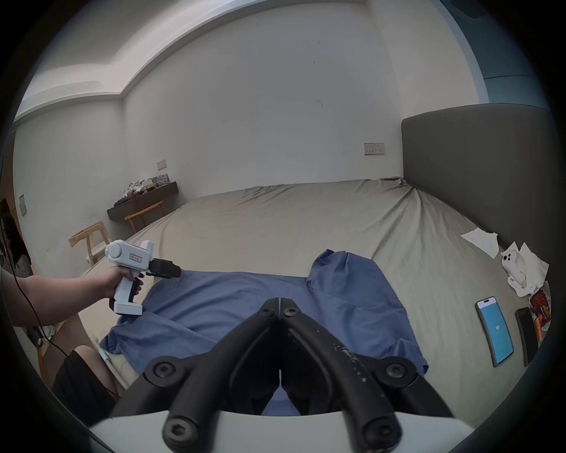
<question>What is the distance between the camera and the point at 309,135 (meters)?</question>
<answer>1.18 m</answer>
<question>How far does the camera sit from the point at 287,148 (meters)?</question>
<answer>1.26 m</answer>
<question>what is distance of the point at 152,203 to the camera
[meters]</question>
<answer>1.33 m</answer>
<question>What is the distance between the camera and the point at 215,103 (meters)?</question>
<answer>1.17 m</answer>
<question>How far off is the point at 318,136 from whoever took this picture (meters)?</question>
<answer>1.17 m</answer>
